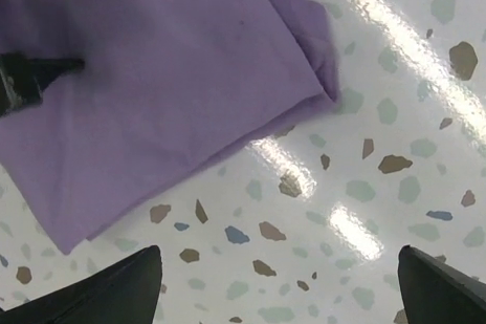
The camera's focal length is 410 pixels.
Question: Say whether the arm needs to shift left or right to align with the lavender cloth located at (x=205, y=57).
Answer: left

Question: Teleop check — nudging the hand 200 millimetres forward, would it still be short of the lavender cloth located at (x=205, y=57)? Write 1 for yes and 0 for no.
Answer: 0

